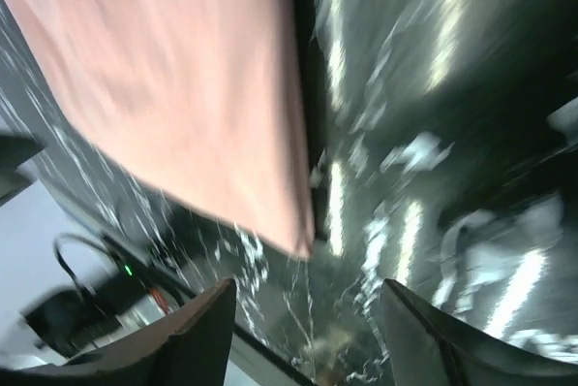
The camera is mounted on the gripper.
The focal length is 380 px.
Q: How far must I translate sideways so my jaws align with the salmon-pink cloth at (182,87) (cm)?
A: left 5.1 cm
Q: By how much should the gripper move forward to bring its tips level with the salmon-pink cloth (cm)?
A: about 6.4 cm
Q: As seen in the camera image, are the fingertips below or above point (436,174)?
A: below
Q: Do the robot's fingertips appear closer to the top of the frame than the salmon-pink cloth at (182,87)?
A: no
